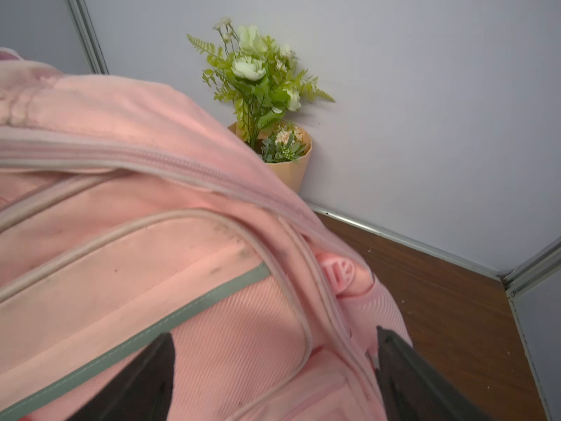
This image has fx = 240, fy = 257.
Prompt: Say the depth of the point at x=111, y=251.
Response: 13.5 centimeters

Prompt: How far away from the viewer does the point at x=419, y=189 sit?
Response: 54.4 centimeters

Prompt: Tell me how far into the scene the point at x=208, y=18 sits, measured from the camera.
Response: 46.0 centimeters

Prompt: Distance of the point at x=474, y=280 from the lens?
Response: 61.0 centimeters

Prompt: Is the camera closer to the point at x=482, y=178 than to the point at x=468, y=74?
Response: no

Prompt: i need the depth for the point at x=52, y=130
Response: 11.1 centimeters

